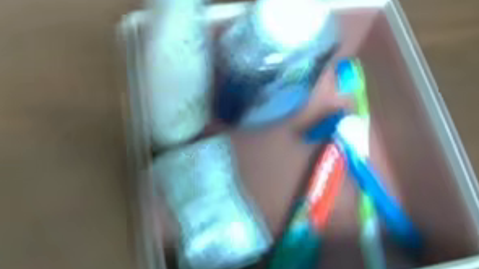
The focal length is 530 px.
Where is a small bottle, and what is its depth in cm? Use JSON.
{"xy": [280, 41], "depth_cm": 31.9}
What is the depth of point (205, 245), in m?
0.331
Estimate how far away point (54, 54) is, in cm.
42.9
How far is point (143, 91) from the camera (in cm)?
31.9
